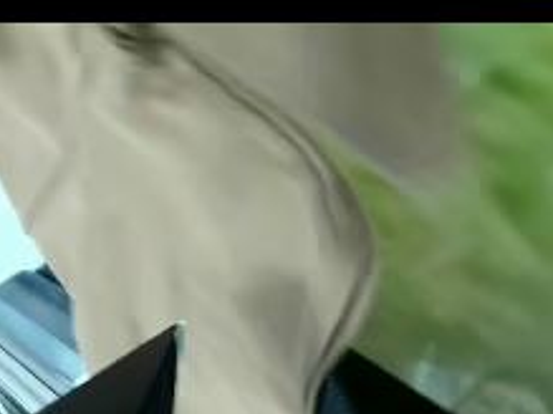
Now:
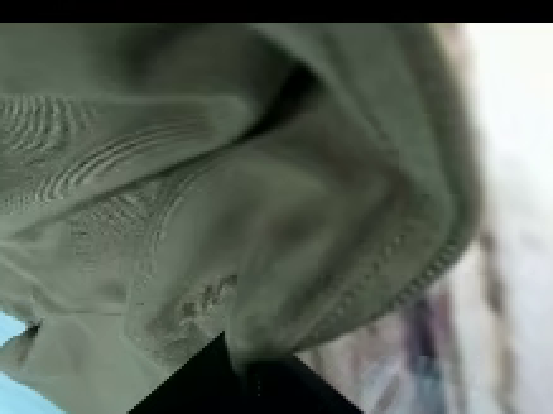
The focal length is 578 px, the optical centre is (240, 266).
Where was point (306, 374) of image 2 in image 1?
on the gripper
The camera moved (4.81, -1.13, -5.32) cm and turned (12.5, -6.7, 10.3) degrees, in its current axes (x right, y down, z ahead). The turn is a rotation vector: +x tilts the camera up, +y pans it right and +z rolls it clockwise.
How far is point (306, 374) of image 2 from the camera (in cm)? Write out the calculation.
In image 1: it moves with the camera, so can't triangulate
Estimated depth ≈ 15.6 cm
